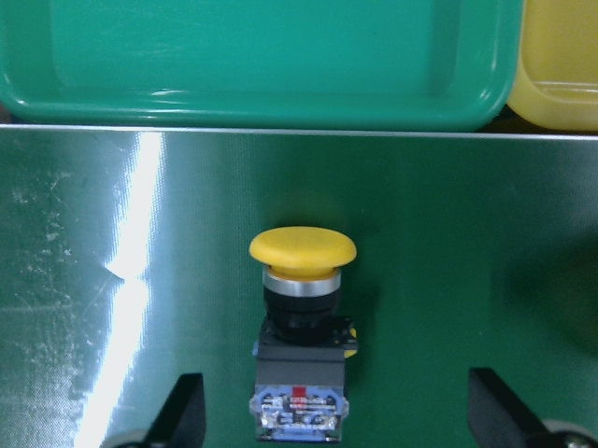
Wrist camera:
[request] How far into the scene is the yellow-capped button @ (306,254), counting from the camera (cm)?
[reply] 15.3 cm
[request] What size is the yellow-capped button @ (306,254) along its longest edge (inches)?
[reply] 1.6 in
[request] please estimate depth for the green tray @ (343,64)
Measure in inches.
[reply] 8.8 in
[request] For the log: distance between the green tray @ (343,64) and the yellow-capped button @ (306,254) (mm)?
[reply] 117 mm
